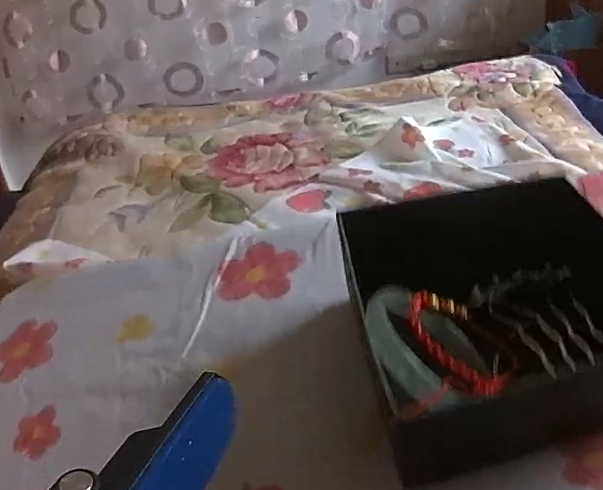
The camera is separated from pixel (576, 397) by 16.2 cm.
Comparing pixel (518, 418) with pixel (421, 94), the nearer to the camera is pixel (518, 418).
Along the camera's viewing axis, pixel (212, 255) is 34.3 cm out.
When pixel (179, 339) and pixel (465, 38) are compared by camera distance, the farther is pixel (465, 38).
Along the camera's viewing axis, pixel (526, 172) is 82.0 cm out.
